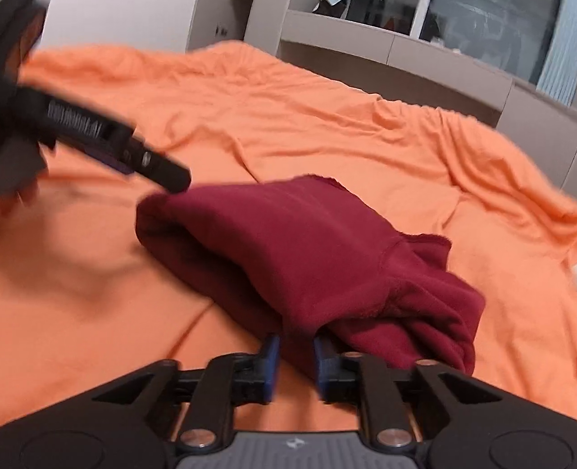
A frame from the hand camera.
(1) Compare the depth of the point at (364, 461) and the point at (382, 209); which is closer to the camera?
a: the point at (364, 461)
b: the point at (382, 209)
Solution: a: the point at (364, 461)
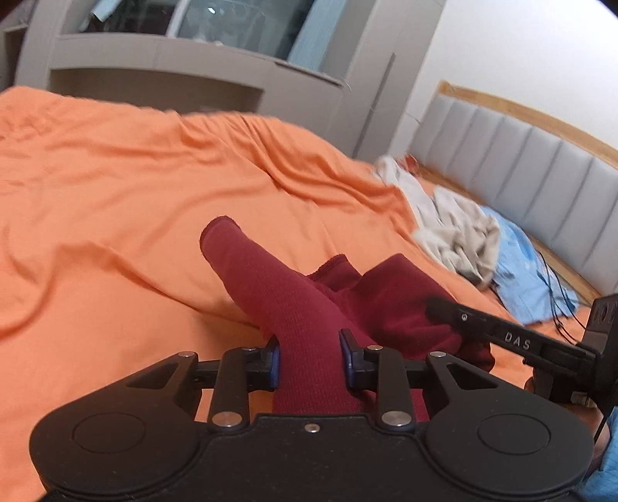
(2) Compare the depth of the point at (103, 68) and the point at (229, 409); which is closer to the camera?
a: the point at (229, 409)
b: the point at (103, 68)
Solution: a: the point at (229, 409)
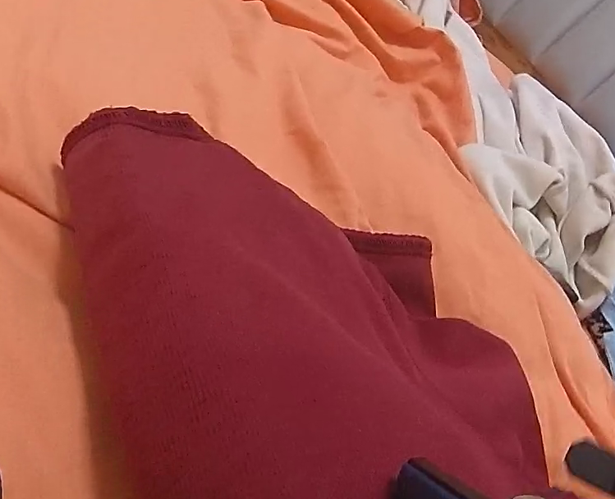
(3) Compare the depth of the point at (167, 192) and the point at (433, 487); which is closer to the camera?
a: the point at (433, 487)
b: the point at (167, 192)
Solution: a: the point at (433, 487)
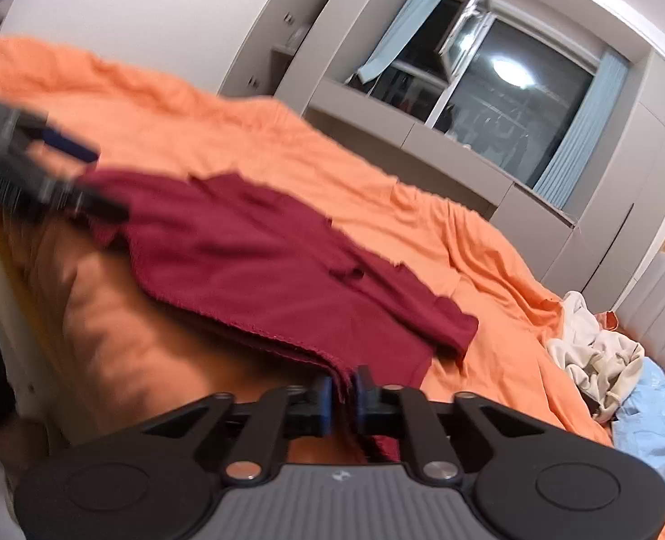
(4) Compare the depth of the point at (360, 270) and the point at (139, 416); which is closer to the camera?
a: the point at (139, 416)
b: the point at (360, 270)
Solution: a: the point at (139, 416)
